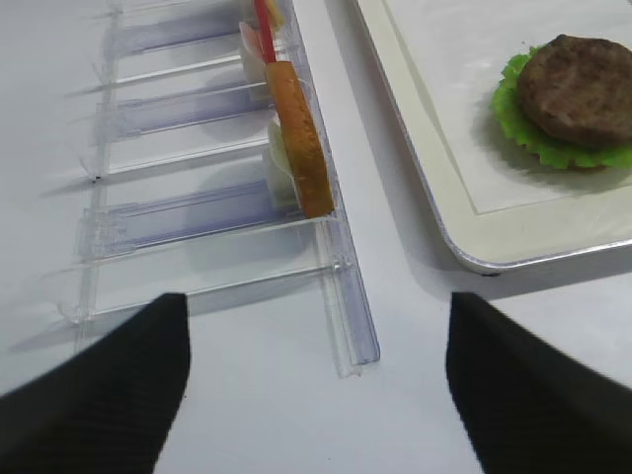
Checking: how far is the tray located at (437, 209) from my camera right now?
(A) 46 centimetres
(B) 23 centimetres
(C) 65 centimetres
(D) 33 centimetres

D

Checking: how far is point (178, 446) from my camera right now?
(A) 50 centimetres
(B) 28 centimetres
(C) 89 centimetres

B

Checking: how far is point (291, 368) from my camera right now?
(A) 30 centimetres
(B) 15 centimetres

A

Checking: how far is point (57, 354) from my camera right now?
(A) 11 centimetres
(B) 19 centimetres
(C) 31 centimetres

C

